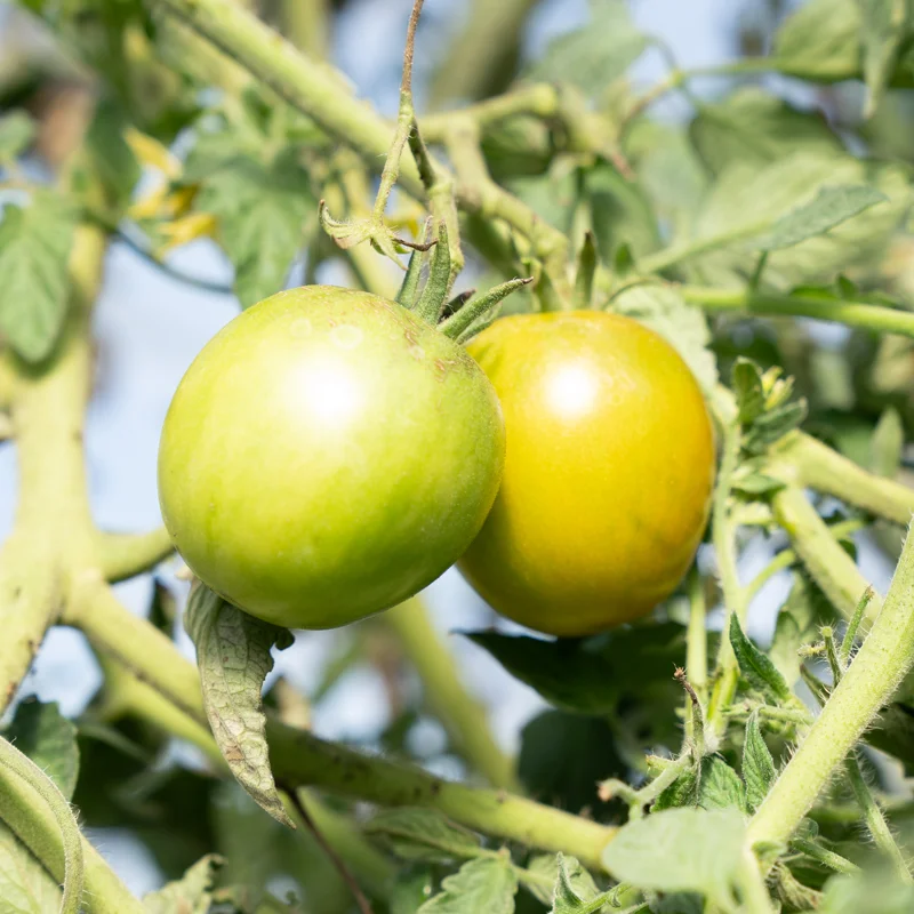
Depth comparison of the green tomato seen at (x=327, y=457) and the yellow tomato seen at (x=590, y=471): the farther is the yellow tomato.
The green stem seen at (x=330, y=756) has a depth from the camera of 34.4 centimeters.
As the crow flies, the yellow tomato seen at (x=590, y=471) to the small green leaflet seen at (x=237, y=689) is 7.7 centimeters.
